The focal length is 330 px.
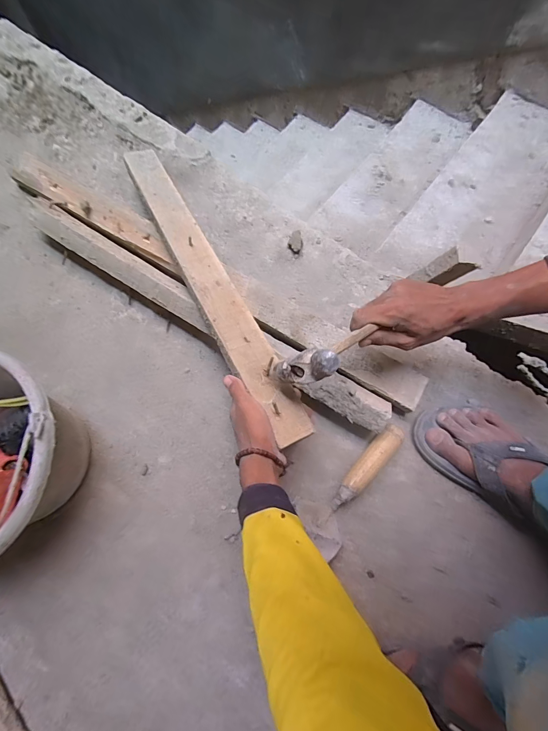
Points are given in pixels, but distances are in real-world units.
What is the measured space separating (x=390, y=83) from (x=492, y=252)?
0.894 meters

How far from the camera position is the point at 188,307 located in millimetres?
499

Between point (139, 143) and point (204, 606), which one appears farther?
point (139, 143)

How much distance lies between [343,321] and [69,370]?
45.7 cm

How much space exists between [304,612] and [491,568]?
1.179ft

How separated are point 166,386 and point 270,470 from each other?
0.255 metres

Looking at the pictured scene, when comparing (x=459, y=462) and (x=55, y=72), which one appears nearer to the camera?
(x=459, y=462)

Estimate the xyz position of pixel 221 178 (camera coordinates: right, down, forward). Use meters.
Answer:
(-0.102, -0.362, 0.635)

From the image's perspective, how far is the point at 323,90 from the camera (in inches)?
57.23

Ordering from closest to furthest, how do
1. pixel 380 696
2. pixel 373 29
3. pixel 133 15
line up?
pixel 380 696, pixel 373 29, pixel 133 15

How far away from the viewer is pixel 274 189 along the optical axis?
1.434 metres

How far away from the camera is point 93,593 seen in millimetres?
440

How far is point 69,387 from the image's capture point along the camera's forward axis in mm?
518

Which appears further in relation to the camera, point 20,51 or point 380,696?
point 20,51

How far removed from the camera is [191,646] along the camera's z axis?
0.422 meters

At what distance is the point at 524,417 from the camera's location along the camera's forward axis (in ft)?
1.657

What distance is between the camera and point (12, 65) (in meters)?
0.709

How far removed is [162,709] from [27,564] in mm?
251

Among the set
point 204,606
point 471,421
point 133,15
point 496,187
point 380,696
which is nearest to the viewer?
point 380,696

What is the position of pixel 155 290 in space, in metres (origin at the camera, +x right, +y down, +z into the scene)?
(-0.183, -0.116, 0.507)

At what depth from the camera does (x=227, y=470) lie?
0.484 meters

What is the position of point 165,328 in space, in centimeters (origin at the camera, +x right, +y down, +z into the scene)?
(-18.1, -6.3, 54.9)

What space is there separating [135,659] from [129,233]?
61.5cm
